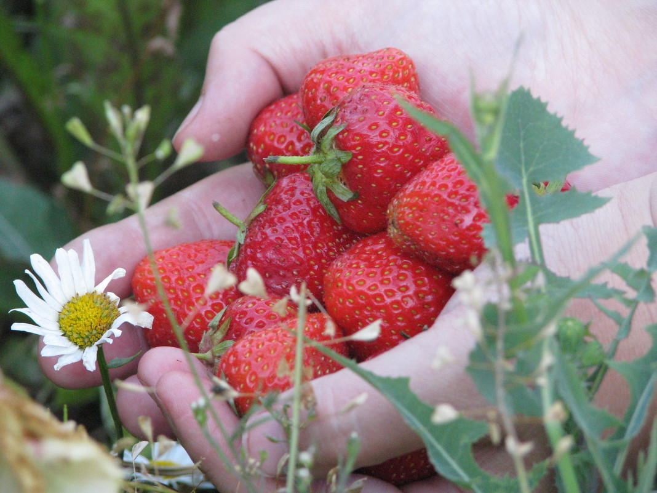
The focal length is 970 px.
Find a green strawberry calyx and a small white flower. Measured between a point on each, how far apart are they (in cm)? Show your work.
Green strawberry calyx: pixel (324, 163), depth ~ 24.1 cm
Small white flower: pixel (73, 308), depth ~ 24.5 cm
Difference in the image plane ~ 7.3 cm
Depth difference = 24.5 - 24.1 = 0.4 cm
Distance = sqrt(difference in the image plane**2 + depth difference**2) = sqrt(7.3**2 + 0.4**2) = 7.3 cm
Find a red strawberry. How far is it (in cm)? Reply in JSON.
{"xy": [368, 154], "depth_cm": 23.7}
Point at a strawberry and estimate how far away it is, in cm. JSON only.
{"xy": [444, 216], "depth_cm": 22.2}
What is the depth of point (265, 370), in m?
0.216
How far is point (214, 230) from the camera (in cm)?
30.7
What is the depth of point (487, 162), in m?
0.146
